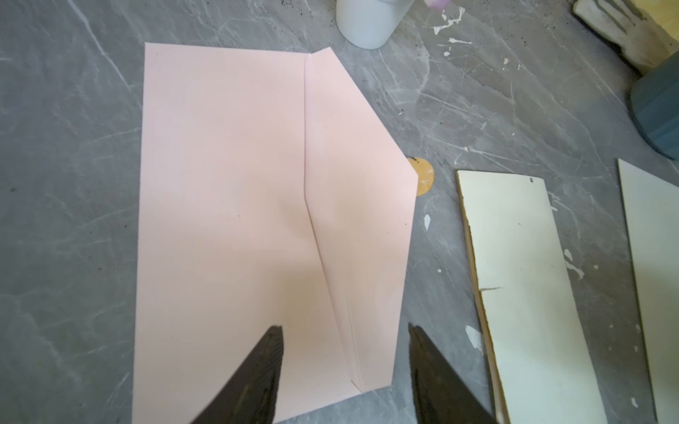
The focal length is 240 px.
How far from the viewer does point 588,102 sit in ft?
0.878

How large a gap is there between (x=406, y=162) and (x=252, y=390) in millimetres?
134

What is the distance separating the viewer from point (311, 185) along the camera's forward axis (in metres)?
0.158

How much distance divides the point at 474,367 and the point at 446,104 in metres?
0.193

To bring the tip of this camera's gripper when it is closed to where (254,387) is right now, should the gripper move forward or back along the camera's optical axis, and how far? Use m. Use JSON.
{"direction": "back", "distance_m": 0.024}

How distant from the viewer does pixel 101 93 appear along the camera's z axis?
14.1 centimetres

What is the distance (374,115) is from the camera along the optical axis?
16.5 cm

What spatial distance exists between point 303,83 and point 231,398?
175 millimetres

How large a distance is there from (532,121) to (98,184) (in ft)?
1.133

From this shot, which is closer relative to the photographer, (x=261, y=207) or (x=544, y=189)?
(x=261, y=207)

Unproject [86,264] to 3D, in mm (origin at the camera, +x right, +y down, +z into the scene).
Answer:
(-128, 28, 119)

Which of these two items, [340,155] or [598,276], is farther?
[598,276]

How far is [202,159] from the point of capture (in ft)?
0.477

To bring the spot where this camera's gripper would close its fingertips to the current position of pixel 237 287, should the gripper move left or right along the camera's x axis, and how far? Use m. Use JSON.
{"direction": "left", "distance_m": 0.058}

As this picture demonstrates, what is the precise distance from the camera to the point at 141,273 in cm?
12.3

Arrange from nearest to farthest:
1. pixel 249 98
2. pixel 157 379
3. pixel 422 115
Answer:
pixel 157 379 < pixel 249 98 < pixel 422 115

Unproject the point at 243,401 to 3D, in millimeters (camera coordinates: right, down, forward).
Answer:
(-27, 50, 65)

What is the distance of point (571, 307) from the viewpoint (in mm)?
187

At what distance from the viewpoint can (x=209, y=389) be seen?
0.387ft

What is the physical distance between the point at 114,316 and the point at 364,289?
131 millimetres

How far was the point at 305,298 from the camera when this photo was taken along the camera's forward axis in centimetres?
14.0

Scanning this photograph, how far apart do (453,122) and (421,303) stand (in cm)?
14.6

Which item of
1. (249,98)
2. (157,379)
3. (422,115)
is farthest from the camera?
(422,115)

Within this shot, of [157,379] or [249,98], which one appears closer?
[157,379]

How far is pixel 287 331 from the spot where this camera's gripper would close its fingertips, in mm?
51

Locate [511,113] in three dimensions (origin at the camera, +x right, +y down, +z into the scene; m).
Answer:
(0.164, -0.083, 0.229)

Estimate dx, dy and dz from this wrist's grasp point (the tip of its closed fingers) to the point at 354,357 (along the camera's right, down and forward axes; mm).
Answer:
(7, 33, 43)
